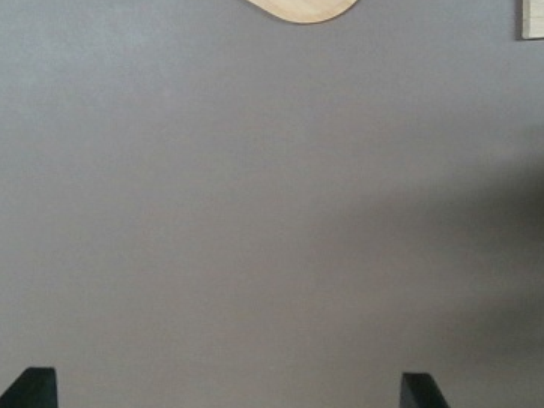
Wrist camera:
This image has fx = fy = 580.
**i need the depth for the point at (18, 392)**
5.3 in

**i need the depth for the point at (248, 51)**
23.6 in

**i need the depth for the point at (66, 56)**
23.6 in

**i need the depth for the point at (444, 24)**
23.5 in

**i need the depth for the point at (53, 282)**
25.7 in

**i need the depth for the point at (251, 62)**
23.7 in

